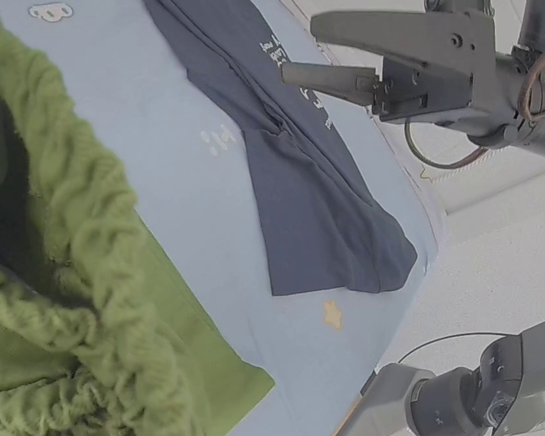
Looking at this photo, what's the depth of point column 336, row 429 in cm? 34.4 cm
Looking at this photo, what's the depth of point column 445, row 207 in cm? 71.1 cm
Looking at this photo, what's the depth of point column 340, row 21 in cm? 14.6 cm
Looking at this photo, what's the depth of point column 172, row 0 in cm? 43.4 cm
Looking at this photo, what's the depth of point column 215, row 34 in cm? 45.8 cm
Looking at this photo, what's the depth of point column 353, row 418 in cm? 36.3 cm
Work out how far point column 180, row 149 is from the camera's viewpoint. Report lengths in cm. 34.2 cm
